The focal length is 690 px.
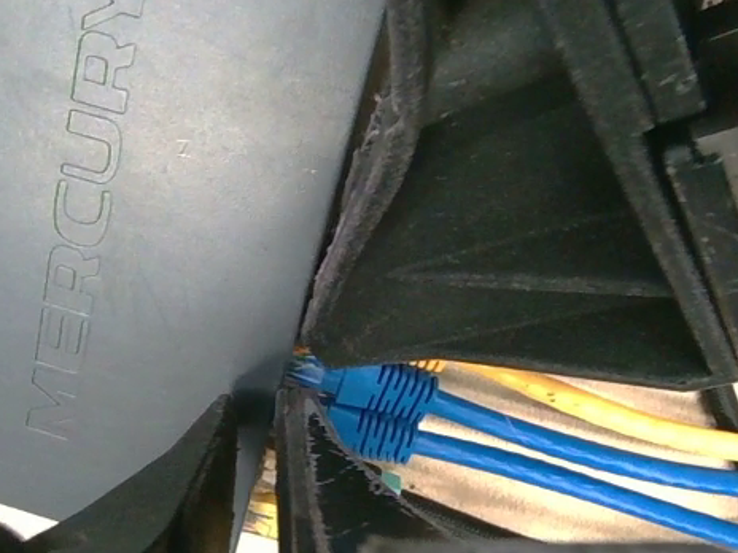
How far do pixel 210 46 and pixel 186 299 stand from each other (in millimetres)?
48

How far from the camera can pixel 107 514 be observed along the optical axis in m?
0.08

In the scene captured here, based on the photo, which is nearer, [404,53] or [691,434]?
[404,53]

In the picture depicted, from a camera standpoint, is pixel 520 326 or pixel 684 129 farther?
pixel 520 326

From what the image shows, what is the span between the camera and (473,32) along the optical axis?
2.81 inches

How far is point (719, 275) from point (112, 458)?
0.12 meters

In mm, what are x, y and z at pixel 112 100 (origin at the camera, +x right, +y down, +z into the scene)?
(-47, -32, 121)

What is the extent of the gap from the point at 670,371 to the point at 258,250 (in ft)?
0.24

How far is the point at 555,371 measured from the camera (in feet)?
0.38

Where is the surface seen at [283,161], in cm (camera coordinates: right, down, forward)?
(-1.6, -2.1, 12.6)

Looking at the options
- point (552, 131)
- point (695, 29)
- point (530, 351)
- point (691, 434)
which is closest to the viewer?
point (695, 29)

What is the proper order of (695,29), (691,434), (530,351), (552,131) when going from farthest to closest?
(691,434), (530,351), (552,131), (695,29)

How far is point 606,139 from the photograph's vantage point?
69 millimetres

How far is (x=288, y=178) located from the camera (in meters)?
0.13

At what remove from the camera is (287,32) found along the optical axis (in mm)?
118

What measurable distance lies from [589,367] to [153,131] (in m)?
0.09

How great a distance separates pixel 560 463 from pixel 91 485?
4.42 inches

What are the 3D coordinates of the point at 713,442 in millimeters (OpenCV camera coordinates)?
(79, 38, 164)

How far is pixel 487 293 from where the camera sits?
118 millimetres

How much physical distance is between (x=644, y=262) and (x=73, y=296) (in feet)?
0.34

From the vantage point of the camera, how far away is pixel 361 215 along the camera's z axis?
0.336ft

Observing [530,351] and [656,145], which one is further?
[530,351]

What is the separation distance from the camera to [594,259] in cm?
9.6
